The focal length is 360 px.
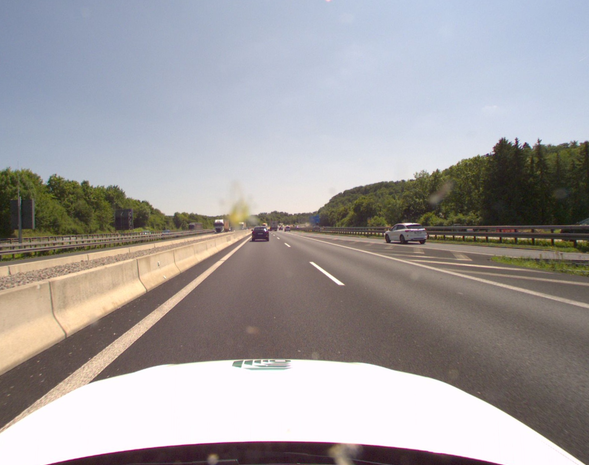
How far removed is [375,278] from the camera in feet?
34.2

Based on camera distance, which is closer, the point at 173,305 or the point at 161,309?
the point at 161,309

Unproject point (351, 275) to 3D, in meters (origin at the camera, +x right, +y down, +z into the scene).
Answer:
(1.61, 1.24, 10.92)

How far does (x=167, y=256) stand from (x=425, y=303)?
745cm

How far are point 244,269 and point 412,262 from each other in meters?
6.73

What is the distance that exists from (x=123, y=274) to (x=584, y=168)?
8955 cm

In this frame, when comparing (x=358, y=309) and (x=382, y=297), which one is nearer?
(x=358, y=309)

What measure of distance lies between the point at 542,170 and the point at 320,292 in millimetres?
85687

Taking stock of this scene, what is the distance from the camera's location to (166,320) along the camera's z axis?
18.9ft

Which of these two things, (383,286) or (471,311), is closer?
(471,311)

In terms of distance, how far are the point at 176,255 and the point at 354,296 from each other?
6.82 metres

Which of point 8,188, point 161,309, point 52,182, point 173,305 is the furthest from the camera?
point 52,182

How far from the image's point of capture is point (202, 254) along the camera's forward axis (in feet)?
54.5

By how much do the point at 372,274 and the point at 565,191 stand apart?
82.2 meters

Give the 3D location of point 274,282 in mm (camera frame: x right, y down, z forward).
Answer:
(-591, 1311, 9527)

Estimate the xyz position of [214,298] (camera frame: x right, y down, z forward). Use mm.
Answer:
(-1747, 1374, 7527)

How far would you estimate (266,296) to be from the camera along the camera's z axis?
779 centimetres

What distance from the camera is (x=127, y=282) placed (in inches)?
295

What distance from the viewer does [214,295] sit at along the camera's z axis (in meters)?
7.76

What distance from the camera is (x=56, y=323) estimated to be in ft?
15.4

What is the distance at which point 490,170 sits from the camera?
83.3 m

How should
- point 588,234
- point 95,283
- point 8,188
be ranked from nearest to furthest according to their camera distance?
point 95,283
point 588,234
point 8,188

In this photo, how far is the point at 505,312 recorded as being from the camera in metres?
6.44
